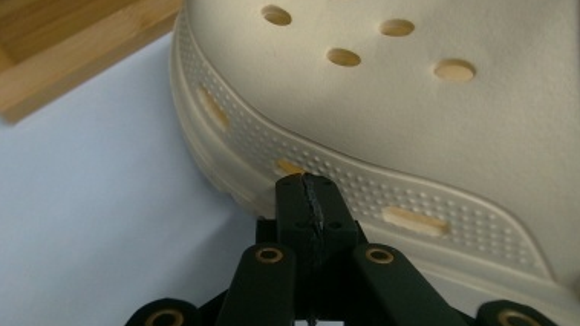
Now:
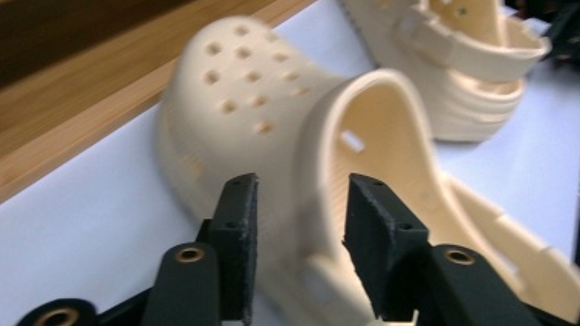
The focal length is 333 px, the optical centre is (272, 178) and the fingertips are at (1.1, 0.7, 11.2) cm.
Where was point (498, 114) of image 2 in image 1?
out of view
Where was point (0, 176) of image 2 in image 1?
[137, 19]
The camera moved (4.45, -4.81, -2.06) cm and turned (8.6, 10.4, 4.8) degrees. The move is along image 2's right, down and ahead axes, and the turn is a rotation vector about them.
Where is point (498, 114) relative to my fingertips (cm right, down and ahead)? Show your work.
Same point in image 1: out of view, so can't triangulate
Estimated depth: about 24.2 cm
Right of the camera: about 16.6 cm
Down from the camera: about -4.7 cm
From the fingertips = (right, down, depth) - fingertips = (16.6, -4.7, 24.2) - (1.1, 0.7, 11.2) = (15.5, -5.4, 13.0) cm
If I closed now, would that point be between the fingertips? no
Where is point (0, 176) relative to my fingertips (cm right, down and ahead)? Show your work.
Same point in image 1: (137, 19)
Lens distortion: small
Corrected for the turn = (137, 19) rotated by (-8.6, -10.4, -4.8) degrees = (59, 79)
Shift in y = 79 - 176 = -97 px
Pixels from centre = 79 - 178 = -99 px
Depth = (focal length * move down - pixels from centre * move ahead) / shift = (333 * (-4.81) - (-99) * (-2.06)) / (-97) = (-1601.73 - 203.94) / (-97) = -1805.67 / (-97) = 18.6 cm
Right of the camera: about -15.4 cm
Down from the camera: about -0.1 cm
From the fingertips = (right, down, depth) - fingertips = (-15.4, -0.1, 18.6) - (1.1, 0.7, 11.2) = (-16.5, -0.8, 7.4) cm
If I closed now, would that point be between the fingertips? no
